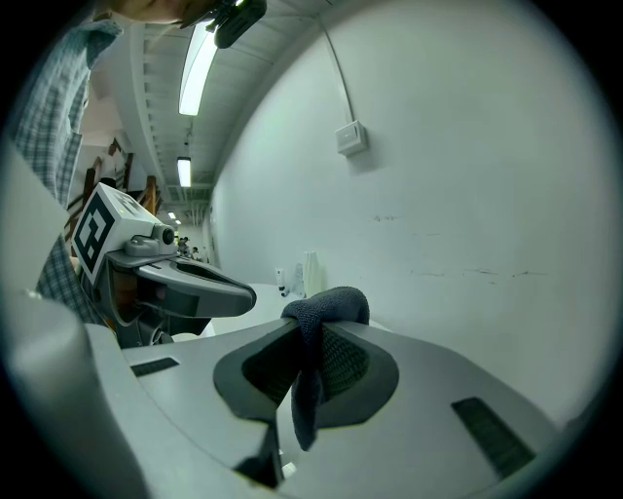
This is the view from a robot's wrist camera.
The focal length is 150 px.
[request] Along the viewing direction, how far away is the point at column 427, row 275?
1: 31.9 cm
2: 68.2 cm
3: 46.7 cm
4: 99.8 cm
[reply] 1: 31.9 cm
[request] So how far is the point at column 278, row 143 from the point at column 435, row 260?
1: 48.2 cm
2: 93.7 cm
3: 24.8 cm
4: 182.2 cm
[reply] 2: 93.7 cm
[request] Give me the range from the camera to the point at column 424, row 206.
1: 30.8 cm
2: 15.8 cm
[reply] 1: 30.8 cm
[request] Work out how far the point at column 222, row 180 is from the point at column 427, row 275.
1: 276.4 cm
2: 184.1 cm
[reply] 1: 276.4 cm
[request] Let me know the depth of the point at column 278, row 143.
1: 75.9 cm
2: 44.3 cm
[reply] 1: 75.9 cm
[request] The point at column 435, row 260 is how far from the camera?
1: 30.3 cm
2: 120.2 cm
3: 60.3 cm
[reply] 1: 30.3 cm
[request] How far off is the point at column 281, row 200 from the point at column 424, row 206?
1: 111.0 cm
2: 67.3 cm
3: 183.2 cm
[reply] 2: 67.3 cm
